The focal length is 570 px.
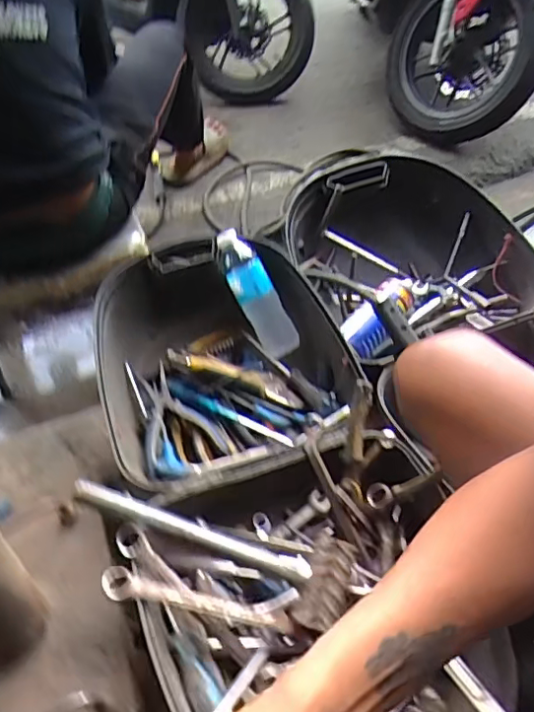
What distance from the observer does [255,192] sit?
1.859 meters

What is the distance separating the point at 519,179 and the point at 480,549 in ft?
6.746

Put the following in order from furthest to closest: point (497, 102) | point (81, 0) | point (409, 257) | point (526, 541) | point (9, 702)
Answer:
point (497, 102) > point (409, 257) > point (81, 0) > point (9, 702) > point (526, 541)

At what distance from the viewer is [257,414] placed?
0.873m

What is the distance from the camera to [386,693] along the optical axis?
0.954 ft

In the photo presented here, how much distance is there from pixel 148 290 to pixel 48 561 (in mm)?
422

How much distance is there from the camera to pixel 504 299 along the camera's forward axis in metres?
1.028

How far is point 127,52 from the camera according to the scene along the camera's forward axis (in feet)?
4.335

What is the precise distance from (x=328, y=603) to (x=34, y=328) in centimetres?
106.0

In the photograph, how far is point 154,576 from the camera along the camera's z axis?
2.050 ft

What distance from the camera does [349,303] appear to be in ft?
3.410

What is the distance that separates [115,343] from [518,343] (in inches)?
25.29

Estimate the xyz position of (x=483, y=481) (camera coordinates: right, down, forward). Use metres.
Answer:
(0.134, 0.078, 0.350)

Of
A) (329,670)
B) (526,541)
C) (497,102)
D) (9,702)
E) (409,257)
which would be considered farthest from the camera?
(497,102)

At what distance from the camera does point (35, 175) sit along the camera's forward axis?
0.919 metres

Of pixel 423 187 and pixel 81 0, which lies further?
pixel 423 187

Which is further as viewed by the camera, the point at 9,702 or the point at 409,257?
the point at 409,257

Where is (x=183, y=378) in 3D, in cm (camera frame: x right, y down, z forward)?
(-13.1, 3.5, 89.2)

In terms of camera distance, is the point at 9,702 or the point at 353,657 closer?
the point at 353,657

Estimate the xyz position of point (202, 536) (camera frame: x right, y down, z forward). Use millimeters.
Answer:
(-74, 208, 649)

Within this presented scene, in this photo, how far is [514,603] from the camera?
0.315m

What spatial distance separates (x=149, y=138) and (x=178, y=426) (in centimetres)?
63.3

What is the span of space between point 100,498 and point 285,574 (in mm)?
231
